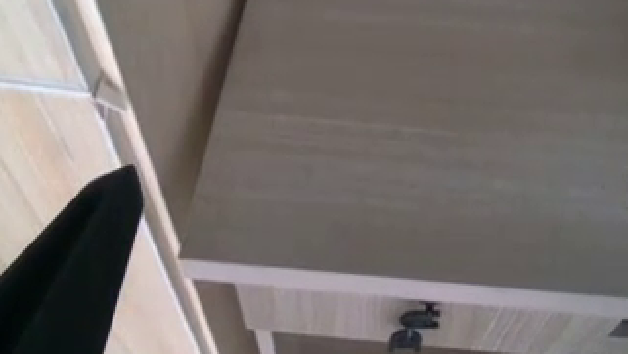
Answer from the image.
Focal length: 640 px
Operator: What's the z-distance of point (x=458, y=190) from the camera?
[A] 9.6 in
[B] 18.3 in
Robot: [B]
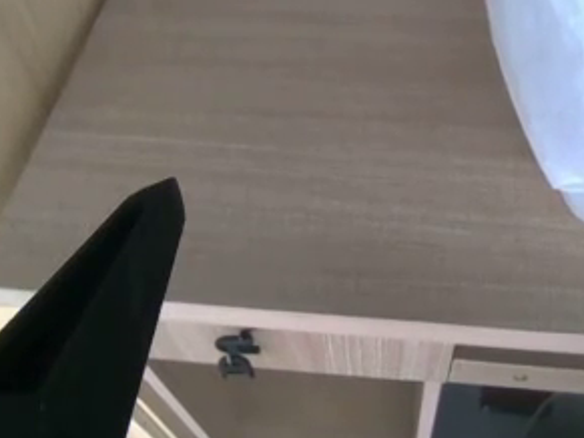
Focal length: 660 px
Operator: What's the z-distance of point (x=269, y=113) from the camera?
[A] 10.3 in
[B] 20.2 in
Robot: [B]
